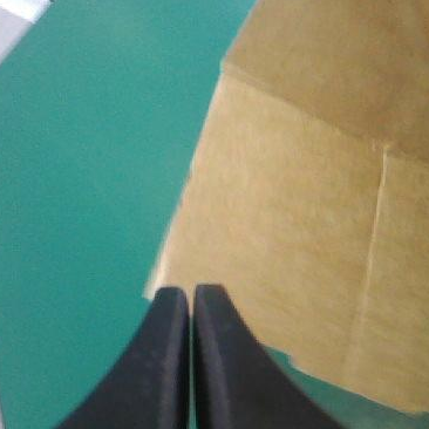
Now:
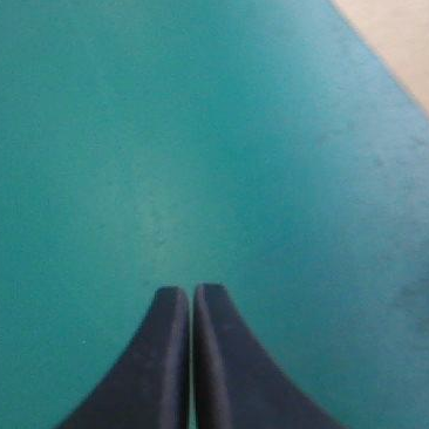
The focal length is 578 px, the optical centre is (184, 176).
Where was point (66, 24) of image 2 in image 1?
[66, 170]
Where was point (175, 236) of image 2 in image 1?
hidden
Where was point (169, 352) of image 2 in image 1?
on the gripper
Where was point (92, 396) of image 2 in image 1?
on the gripper
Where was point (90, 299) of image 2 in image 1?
hidden
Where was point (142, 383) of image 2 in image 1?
on the gripper
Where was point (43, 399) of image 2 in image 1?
out of view
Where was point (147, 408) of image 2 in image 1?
on the gripper
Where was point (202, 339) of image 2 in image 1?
on the gripper
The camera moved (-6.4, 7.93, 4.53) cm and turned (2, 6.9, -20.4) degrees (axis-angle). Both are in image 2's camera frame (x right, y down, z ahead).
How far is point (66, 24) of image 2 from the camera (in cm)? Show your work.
Same point in image 1: (66, 170)
Lens distortion: small
Without the rotation = (66, 170) rotated by (-2, -6.9, 20.4) degrees = (-1, 135)
Disparity in y = 135 - 24 = 111 px
Pixels from centre = 135 - 176 = -41 px
Depth = (focal length * move down - pixels from centre * move ahead) / disparity = (578 * 7.93 - (-41) * 4.53) / 111 = (4583.54 - (-185.73)) / 111 = 4769.27 / 111 = 43.0 cm
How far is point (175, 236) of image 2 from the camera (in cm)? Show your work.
Same point in image 1: hidden, so can't triangulate
Depth ≈ 31.8 cm
